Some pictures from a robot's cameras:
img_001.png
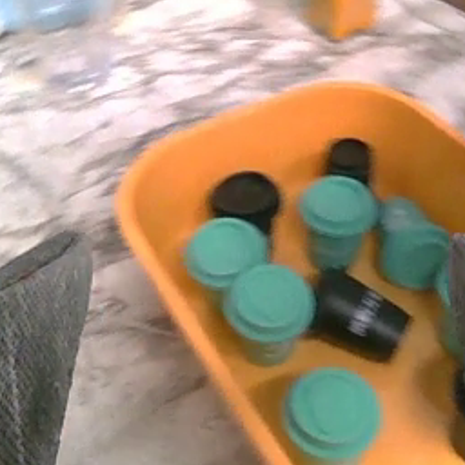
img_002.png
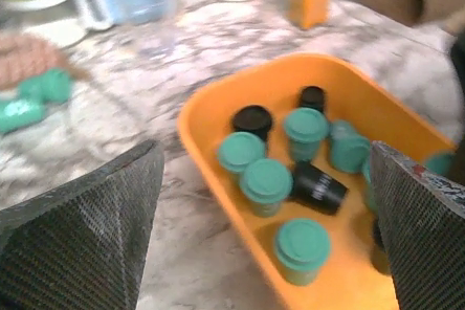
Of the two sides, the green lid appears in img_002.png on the right.
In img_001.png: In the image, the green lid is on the right.
